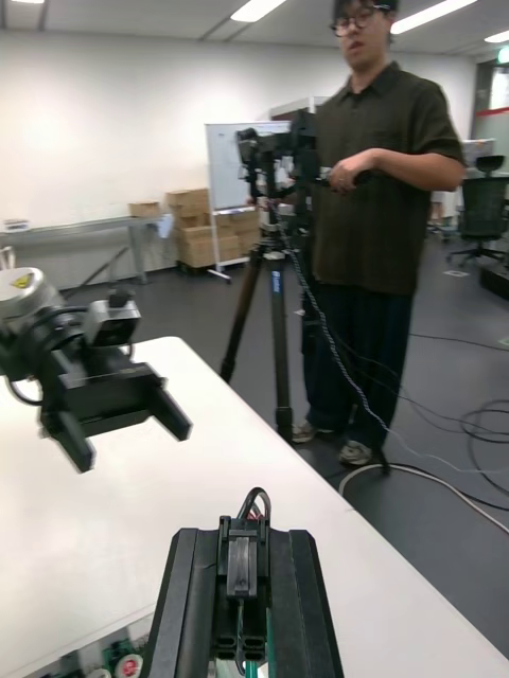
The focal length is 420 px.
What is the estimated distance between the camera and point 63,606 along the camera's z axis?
505 millimetres

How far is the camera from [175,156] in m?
4.870

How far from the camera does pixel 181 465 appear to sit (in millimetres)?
743

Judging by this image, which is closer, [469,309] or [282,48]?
[469,309]

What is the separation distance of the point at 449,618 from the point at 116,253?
501.8 centimetres

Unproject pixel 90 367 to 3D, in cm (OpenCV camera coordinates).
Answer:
(-15.1, 2.6, 39.8)

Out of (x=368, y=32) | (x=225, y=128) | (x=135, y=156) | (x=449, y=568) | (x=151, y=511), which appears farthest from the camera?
(x=135, y=156)

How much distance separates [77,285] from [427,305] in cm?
380.3

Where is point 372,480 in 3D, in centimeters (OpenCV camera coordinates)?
(51.8, 58.6, 173.3)

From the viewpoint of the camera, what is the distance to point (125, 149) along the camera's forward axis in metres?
4.603

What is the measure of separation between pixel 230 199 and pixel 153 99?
1.434 meters

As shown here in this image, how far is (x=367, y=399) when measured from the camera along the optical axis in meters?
1.621

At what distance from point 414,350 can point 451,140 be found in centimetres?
195.4

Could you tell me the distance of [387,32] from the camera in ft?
3.770

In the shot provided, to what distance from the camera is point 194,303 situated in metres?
4.163

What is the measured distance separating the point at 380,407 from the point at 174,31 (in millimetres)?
4645

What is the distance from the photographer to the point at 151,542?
58.6cm

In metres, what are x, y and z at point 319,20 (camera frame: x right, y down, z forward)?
(0.793, -3.570, 4.595)

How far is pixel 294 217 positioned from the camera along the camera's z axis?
103.0 cm

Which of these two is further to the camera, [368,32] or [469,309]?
[469,309]

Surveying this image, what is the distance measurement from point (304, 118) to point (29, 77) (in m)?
4.338

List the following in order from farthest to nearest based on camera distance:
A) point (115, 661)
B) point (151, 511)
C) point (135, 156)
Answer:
point (135, 156), point (151, 511), point (115, 661)

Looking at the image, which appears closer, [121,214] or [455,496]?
[455,496]
